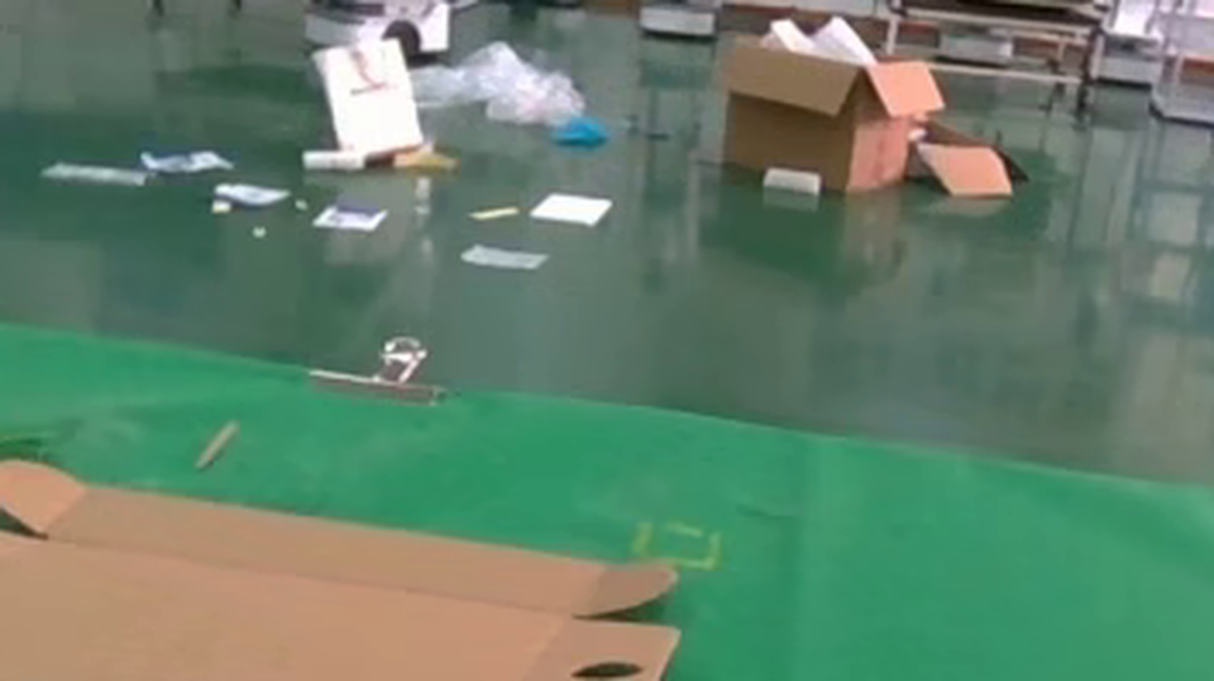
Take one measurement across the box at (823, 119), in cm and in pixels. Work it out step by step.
True span ≈ 57.0 cm
Edges: (728, 107), (912, 132)
Span in the image = √((912 − 728)² + (132 − 107)²) = 186 px
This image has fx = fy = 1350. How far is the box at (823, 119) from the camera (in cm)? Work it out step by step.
Distance from the camera = focal length × true span ÷ span in the image = 1350 × 57.0 ÷ 186 = 413.7 cm
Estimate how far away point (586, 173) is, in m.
4.068
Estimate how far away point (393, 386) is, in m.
0.748
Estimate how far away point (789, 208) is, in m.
3.920
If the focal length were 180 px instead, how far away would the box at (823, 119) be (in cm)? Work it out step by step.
Distance from the camera = focal length × true span ÷ span in the image = 180 × 57.0 ÷ 186 = 55.2 cm
